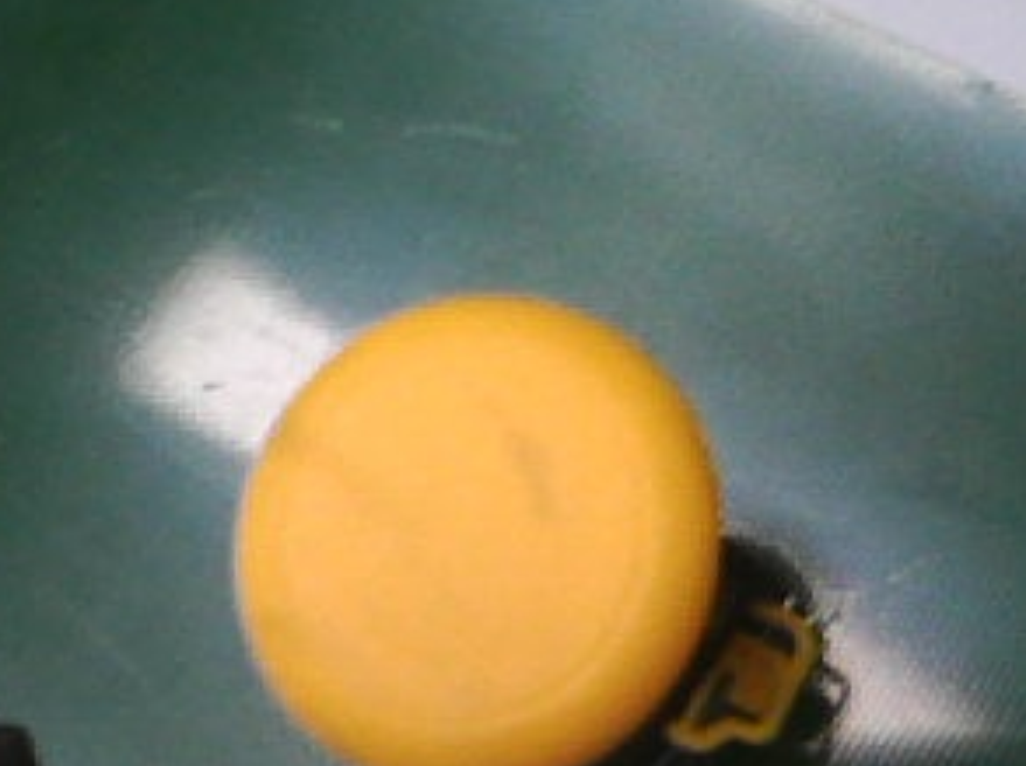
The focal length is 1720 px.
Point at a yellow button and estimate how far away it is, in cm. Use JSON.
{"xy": [477, 550], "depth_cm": 12.9}
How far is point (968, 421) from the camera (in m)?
0.198
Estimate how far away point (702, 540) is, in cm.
12.9
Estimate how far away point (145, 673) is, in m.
0.208
